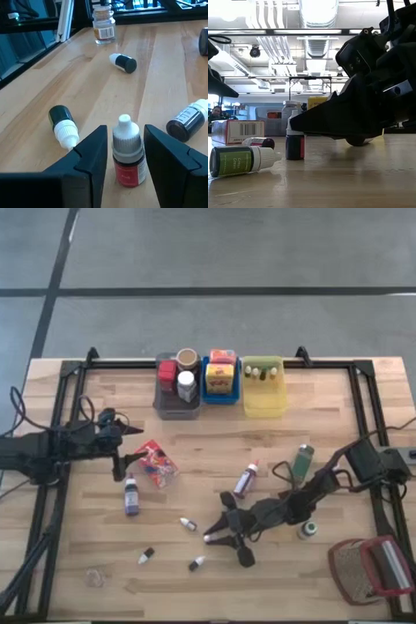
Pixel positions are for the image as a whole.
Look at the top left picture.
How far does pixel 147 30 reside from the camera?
1.259 feet

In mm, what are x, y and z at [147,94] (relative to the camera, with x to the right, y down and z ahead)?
(45, -10, 193)

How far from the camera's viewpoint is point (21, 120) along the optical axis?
188 mm

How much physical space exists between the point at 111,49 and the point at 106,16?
0.192 ft

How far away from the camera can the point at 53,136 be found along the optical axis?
0.162m

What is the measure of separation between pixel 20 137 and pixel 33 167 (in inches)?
1.62

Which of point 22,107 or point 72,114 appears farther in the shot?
point 22,107

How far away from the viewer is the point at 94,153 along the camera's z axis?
0.071 m

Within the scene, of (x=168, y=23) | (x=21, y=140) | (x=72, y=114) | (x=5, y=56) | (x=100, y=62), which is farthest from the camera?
(x=5, y=56)

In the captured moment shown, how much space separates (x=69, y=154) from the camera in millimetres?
71

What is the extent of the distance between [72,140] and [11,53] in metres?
2.809

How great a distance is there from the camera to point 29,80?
26.3 centimetres

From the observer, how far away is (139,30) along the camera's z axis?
0.391 m

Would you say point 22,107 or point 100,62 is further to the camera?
point 100,62

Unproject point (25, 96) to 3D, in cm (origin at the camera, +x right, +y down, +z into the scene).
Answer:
(-9.3, -0.9, 22.7)

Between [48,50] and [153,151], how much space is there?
1.091 feet

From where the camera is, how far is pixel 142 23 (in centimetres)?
43.6
